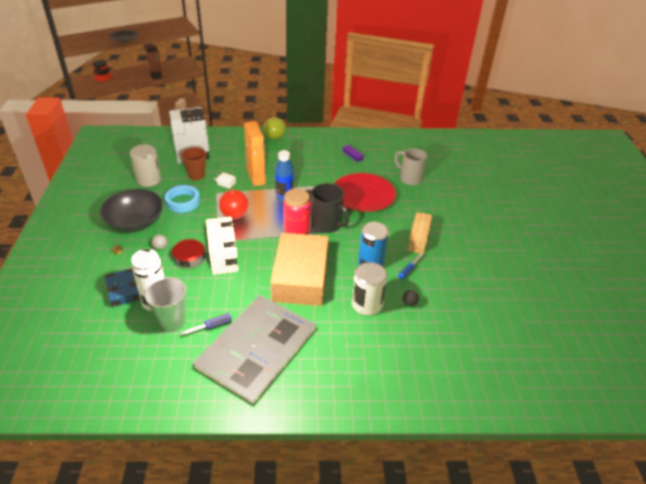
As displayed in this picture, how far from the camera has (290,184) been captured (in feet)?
5.280

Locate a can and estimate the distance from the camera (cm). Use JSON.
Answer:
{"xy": [369, 289], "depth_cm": 126.7}

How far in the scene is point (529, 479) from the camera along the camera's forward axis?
1.981 metres

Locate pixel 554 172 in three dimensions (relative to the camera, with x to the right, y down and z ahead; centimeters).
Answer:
(74.3, -22.5, 180.8)

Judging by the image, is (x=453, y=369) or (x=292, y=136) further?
(x=292, y=136)

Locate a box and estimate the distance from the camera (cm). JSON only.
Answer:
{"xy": [300, 270], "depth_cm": 134.0}

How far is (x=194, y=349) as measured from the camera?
1.238 m

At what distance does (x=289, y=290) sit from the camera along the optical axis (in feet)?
4.328

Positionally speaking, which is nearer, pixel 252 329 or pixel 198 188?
pixel 252 329

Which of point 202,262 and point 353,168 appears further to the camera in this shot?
point 353,168

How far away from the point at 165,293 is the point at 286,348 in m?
0.310

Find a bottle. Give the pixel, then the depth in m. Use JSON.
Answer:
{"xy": [283, 175], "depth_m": 1.580}

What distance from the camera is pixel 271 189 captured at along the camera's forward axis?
1.684m

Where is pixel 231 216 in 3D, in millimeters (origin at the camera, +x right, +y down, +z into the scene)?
(-256, -72, 1539)

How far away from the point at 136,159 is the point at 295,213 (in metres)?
0.521

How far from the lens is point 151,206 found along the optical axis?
1579 millimetres

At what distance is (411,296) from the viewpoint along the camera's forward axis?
133.2 cm

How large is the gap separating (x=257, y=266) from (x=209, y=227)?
159 millimetres

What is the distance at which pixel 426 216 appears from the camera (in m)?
1.554

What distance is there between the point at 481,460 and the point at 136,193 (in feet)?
4.946

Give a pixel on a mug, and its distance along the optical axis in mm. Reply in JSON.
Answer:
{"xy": [328, 213], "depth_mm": 1497}
